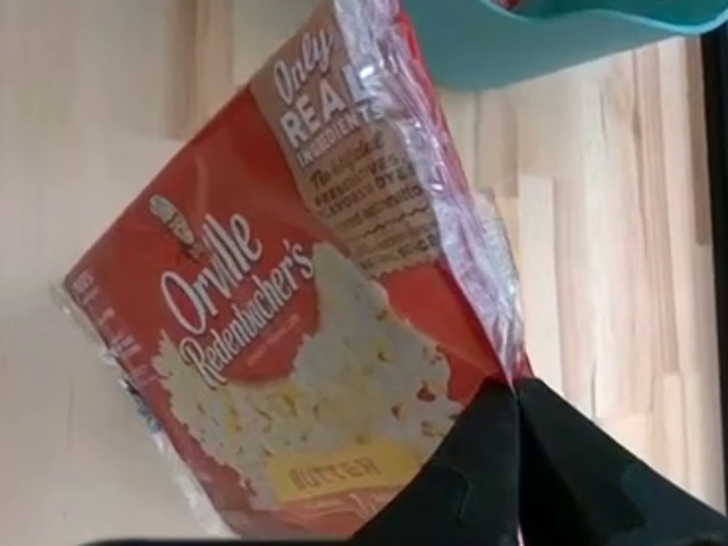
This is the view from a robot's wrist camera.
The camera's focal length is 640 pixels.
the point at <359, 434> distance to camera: 129 mm
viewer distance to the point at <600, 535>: 57 mm
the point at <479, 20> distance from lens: 224 mm
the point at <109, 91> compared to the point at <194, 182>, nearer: The point at <194, 182>
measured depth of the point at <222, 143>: 131 mm
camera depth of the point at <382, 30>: 104 mm
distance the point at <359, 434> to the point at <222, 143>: 63 mm
